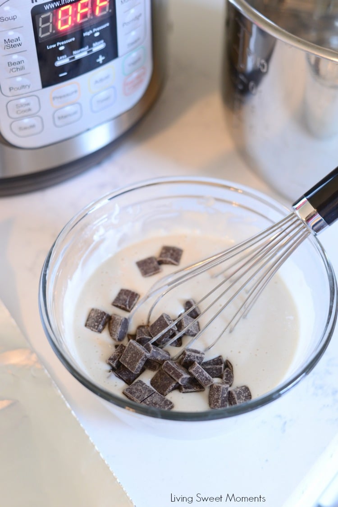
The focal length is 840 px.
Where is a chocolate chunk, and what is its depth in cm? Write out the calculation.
Pixel: (134, 356)
Edge pixels: (134, 340), (134, 372)
Size in pixels = 372 − 340 = 32 px
Actual size ≈ 1.9 cm
Depth = focal length × actual size ÷ size in pixels = 840 × 1.9 ÷ 32 = 49.9 cm
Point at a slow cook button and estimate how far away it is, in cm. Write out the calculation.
Pixel: (23, 107)
Edge pixels: (7, 111), (39, 102)
Size in pixels = √((39 − 7)² + (111 − 102)²) = 33 px
Actual size ≈ 2.1 cm
Depth = focal length × actual size ÷ size in pixels = 840 × 2.1 ÷ 33 = 53.5 cm
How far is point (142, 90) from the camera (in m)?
0.60
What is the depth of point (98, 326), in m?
0.53
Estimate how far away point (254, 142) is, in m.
0.59
